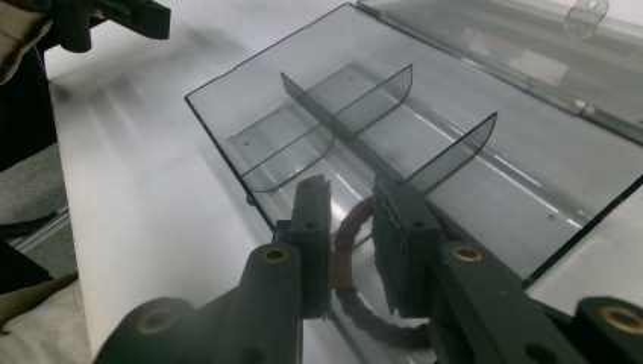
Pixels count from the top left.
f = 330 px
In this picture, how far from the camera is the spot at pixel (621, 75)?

18.7 cm

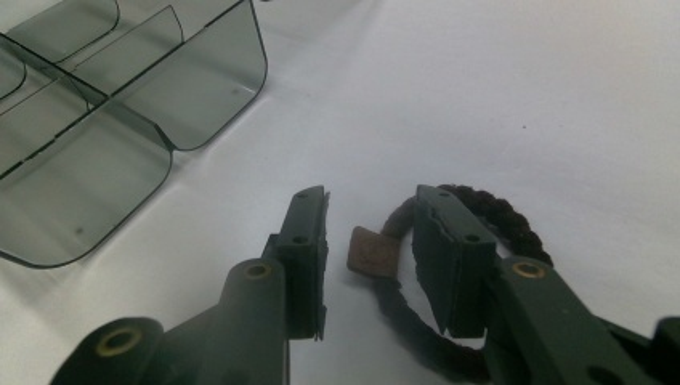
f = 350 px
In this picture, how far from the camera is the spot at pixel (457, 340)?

10.0 cm

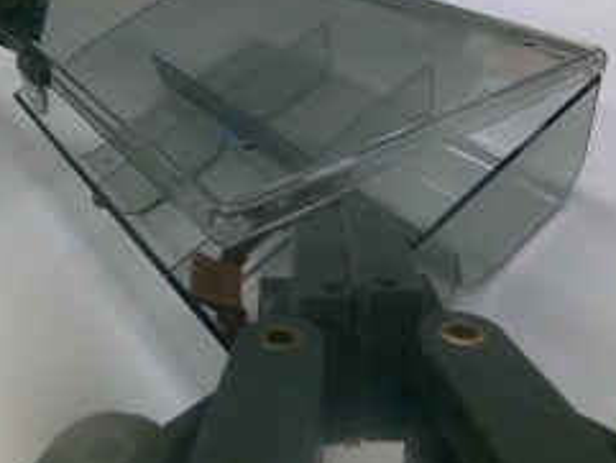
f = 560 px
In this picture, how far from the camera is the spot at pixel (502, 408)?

5.7 cm

